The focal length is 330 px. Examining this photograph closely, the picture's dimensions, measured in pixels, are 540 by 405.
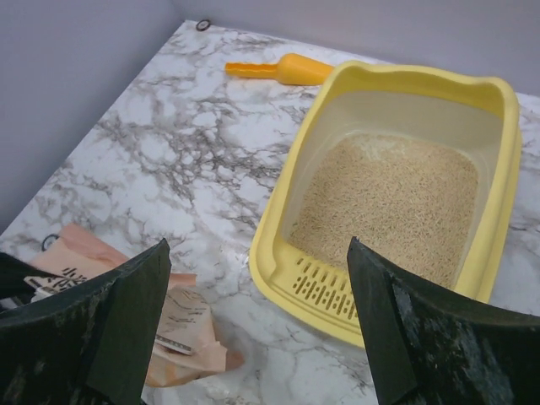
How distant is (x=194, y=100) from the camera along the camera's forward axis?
2.360 feet

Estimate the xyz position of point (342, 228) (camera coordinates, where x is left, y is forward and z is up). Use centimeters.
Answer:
(-10.6, 49.5, -3.6)

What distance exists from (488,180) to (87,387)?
52.8 centimetres

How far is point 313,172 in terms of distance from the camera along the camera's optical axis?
0.543 meters

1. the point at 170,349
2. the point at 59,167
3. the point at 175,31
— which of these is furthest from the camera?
the point at 175,31

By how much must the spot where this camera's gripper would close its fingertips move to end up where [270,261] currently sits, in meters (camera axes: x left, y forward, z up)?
(-0.004, 0.262, -0.051)

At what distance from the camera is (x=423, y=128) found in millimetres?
522

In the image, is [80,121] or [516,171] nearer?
[516,171]

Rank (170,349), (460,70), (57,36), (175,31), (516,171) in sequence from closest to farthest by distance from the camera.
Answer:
(170,349), (516,171), (460,70), (57,36), (175,31)

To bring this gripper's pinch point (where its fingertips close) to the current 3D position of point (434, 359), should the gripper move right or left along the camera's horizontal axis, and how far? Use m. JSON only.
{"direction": "right", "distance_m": 0.041}

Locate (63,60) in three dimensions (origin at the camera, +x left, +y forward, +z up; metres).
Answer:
(0.443, 0.696, 0.306)

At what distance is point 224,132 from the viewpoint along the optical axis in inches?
25.94

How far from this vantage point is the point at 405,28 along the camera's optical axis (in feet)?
1.843

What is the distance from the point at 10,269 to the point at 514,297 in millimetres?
568

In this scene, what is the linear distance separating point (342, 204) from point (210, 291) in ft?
0.810

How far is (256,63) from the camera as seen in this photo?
2.364 ft

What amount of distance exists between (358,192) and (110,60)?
665mm

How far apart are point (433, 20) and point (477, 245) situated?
0.386 m

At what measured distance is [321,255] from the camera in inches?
19.35

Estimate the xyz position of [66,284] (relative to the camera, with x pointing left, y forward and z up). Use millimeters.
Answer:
(209, 332, -82)

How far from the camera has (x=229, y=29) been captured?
0.798 metres

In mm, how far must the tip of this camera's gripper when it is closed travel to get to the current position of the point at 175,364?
243

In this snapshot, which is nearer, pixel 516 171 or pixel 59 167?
pixel 516 171

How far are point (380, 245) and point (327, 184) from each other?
123 millimetres

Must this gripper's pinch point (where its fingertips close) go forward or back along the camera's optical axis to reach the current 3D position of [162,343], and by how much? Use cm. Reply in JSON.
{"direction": "forward", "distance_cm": 17.2}

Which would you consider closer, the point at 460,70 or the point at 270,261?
the point at 270,261

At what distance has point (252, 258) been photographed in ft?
1.444
